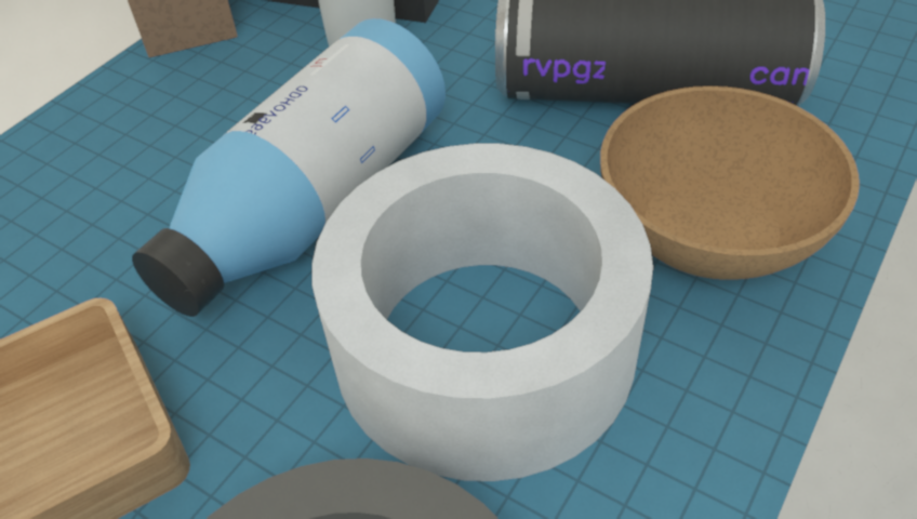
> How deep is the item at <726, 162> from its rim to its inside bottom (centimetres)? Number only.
3.2
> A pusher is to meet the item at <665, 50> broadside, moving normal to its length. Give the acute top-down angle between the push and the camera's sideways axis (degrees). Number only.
80
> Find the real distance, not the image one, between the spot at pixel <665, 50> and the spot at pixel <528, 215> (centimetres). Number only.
10.5
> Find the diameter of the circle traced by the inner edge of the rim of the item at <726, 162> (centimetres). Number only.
8.5
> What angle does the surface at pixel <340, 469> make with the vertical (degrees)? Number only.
90
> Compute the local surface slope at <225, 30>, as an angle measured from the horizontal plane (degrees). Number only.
90
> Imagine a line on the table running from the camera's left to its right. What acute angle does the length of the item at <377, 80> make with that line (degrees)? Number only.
58
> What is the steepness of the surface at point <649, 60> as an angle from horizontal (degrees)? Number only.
71
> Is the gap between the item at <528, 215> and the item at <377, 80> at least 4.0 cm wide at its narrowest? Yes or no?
No.
